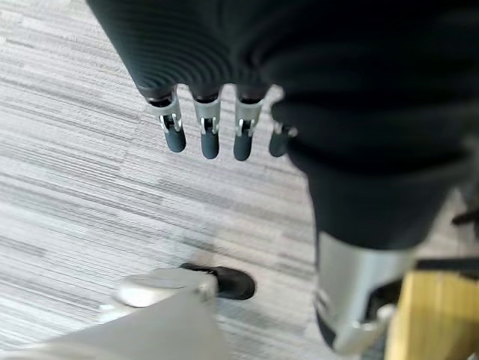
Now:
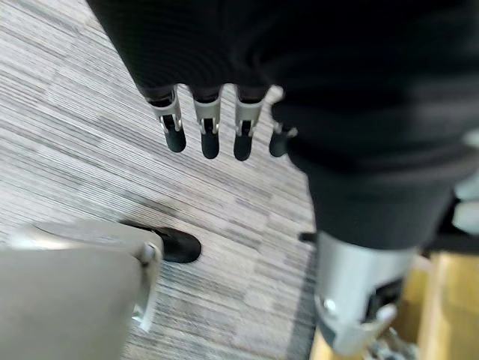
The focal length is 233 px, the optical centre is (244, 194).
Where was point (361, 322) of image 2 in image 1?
on the gripper
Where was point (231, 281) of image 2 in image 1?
[289, 315]
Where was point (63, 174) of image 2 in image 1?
[137, 230]
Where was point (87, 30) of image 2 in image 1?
[145, 116]
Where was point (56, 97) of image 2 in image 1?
[127, 171]
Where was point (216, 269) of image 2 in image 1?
[272, 304]
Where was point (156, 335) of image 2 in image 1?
out of view
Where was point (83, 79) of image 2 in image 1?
[145, 153]
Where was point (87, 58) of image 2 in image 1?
[147, 137]
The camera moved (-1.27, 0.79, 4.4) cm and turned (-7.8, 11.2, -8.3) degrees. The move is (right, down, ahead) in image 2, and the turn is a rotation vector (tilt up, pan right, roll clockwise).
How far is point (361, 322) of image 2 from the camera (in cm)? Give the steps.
In image 1: it moves with the camera, so can't triangulate
Depth by eye ~ 7.0 cm
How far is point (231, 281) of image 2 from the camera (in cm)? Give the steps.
In image 1: (289, 315)
Lens distortion: small
Without the rotation = (289, 315) rotated by (7.8, -11.2, 8.3) degrees = (227, 278)
Shift in x = 227 - 231 = -4 px, too small to triangulate
Depth by eye ~ 49.8 cm
